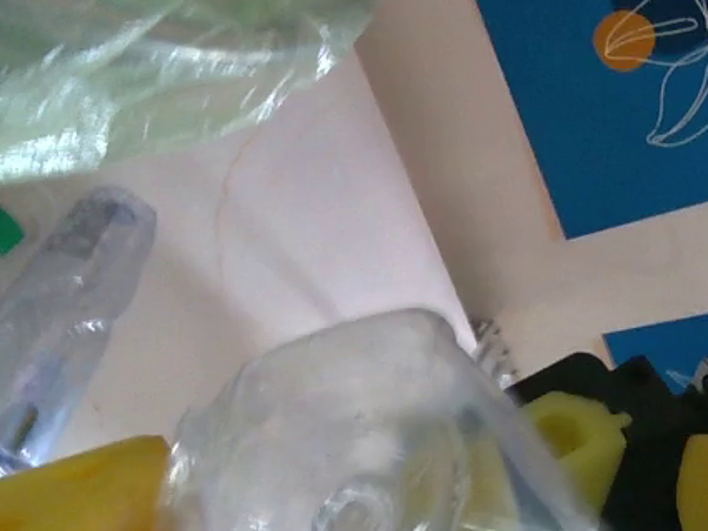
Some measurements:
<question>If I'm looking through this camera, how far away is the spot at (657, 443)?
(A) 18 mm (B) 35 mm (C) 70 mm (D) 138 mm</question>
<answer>D</answer>
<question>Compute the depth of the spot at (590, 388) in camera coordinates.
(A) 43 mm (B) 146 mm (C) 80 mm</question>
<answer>B</answer>
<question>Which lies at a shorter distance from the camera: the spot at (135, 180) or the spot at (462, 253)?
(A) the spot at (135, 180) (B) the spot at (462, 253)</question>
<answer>A</answer>
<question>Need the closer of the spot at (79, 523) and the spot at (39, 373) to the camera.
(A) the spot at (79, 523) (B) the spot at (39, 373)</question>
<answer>A</answer>
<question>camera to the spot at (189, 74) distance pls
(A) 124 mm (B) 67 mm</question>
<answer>A</answer>
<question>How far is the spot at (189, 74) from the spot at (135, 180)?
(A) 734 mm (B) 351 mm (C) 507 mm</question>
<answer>B</answer>
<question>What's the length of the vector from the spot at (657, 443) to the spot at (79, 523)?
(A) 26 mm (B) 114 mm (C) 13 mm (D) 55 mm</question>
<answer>B</answer>
